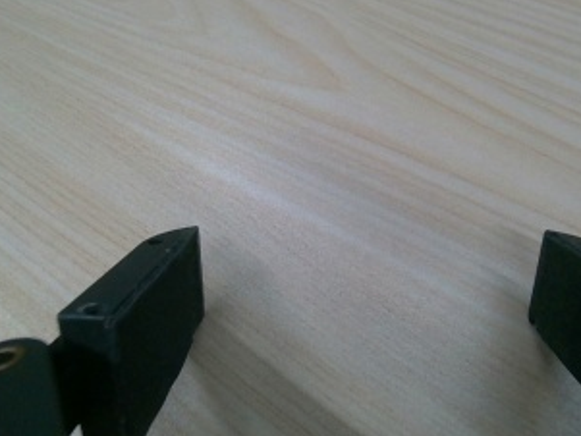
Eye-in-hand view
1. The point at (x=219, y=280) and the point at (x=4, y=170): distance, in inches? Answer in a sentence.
The distance separating the point at (x=219, y=280) and the point at (x=4, y=170) is roughly 3.0 in.
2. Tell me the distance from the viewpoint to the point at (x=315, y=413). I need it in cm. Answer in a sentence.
From the lens, the point at (x=315, y=413) is about 9.3 cm away.
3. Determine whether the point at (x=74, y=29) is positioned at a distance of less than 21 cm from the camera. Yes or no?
Yes
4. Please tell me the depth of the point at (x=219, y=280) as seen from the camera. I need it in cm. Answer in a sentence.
From the viewpoint of this photo, the point at (x=219, y=280) is 11.0 cm away.
